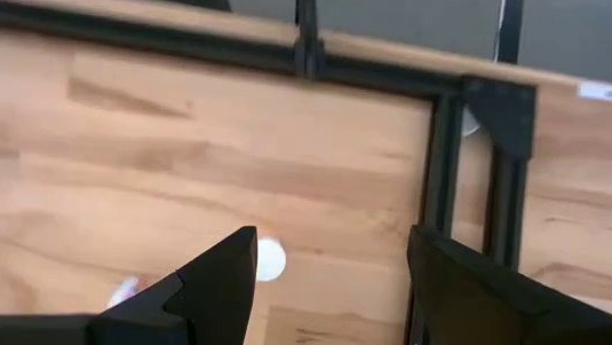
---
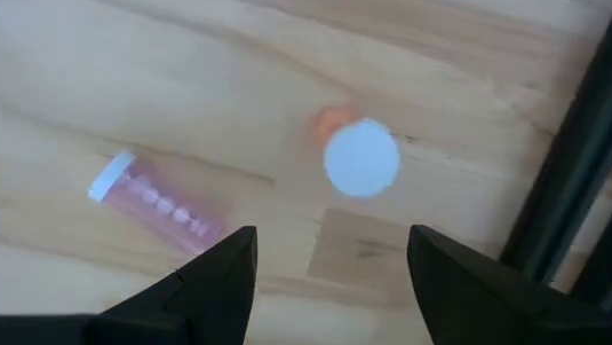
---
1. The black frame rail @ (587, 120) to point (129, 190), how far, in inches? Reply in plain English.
In the real scene, the black frame rail @ (587, 120) and point (129, 190) are separated by 9.0 in, point to point.
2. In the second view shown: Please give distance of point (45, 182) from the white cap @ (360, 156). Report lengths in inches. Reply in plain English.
The distance of point (45, 182) from the white cap @ (360, 156) is about 6.4 in.
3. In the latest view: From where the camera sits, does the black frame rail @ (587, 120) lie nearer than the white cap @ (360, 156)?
no
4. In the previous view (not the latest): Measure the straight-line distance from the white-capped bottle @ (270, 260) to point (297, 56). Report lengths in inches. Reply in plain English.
A straight line from the white-capped bottle @ (270, 260) to point (297, 56) would be 6.2 in long.
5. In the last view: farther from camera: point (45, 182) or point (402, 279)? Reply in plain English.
Looking at point (45, 182) and point (402, 279), the one further back is point (402, 279).
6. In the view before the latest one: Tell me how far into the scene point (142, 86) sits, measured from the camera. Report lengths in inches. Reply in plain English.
Looking through the camera, point (142, 86) is about 11.7 in away.
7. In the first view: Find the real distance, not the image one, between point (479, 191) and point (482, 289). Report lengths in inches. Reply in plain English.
The segment joining point (479, 191) and point (482, 289) has a length of 9.9 in.
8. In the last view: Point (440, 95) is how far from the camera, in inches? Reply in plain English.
Point (440, 95) lies at roughly 7.3 in from the camera.
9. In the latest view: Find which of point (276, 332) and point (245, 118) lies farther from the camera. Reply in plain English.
Between point (276, 332) and point (245, 118), the one lying at greater depth is point (276, 332).
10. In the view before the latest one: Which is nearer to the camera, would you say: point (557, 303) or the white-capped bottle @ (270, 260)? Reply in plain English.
The nearer to the camera, of point (557, 303) and the white-capped bottle @ (270, 260), is point (557, 303).
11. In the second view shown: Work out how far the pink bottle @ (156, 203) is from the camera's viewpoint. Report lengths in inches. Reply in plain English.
In camera coordinates, the pink bottle @ (156, 203) has a depth of 7.6 in.
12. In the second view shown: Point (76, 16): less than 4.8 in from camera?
no
